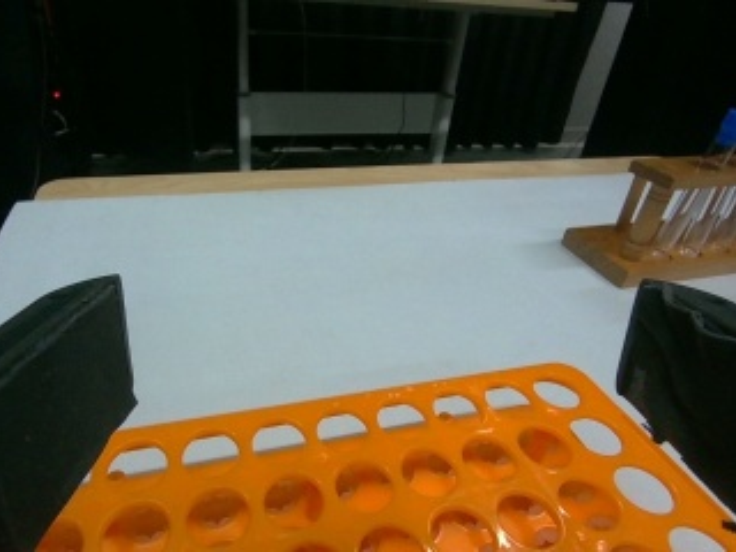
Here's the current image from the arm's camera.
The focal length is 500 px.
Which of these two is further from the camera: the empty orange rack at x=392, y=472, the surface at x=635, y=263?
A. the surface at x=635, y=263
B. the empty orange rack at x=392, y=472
A
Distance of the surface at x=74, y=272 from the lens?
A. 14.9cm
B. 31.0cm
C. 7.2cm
B
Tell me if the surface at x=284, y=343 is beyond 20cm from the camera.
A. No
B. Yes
B
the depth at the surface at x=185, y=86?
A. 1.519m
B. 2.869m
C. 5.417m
A
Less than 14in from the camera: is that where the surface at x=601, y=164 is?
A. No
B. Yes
A
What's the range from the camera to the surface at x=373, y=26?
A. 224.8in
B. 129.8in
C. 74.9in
C
